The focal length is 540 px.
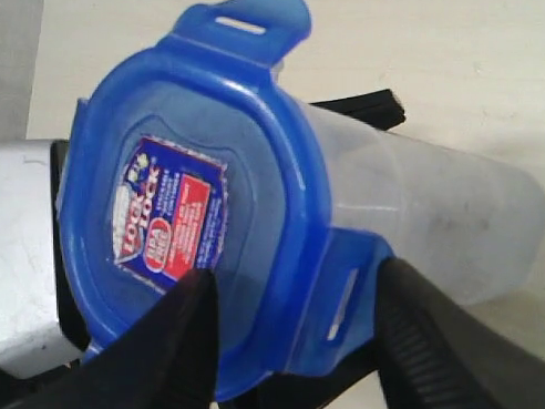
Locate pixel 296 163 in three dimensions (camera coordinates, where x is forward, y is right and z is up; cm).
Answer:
(11.0, 0.5, 0.8)

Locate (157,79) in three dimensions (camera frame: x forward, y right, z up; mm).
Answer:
(131, -28, 30)

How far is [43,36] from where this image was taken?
25.23 inches

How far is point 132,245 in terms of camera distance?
14.9cm

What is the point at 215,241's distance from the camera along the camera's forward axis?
0.13 meters

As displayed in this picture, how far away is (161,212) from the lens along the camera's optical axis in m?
0.14

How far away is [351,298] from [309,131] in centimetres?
4.1

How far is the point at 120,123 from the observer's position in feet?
0.47

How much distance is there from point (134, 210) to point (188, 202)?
0.02 metres

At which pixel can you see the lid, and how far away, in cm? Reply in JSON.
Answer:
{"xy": [199, 187], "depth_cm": 13.0}

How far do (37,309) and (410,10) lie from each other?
244mm

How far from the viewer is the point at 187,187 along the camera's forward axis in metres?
0.13

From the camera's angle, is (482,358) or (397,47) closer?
(482,358)

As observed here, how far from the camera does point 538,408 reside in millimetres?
62

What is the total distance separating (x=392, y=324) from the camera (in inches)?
4.08

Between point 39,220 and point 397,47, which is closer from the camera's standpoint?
point 39,220

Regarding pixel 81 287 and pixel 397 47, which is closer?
pixel 81 287

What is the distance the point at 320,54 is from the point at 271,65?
24.2 centimetres
